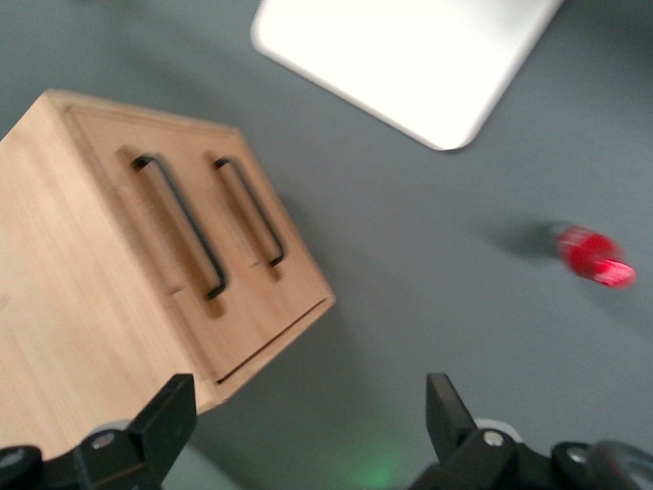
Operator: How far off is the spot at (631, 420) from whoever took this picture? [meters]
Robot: 0.549 m
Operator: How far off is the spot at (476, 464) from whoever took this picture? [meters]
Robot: 0.085 m
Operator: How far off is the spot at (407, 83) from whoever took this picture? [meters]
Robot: 0.564 m
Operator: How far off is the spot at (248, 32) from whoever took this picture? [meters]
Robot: 0.630 m
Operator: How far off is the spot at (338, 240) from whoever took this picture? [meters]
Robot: 0.647 m
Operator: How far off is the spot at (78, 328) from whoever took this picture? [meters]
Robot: 0.391 m
